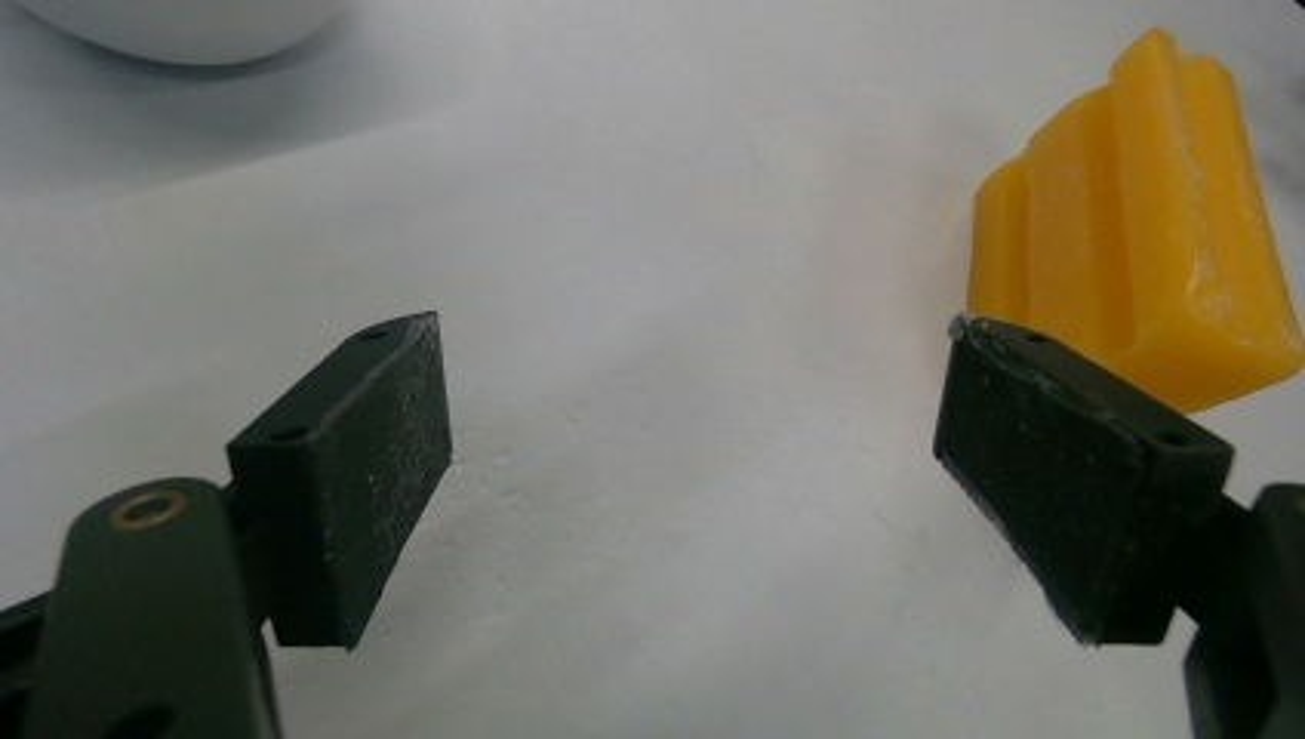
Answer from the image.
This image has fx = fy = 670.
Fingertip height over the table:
0.06m
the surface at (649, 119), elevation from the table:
0.00m
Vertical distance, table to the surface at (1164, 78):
0.07m
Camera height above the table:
0.14m
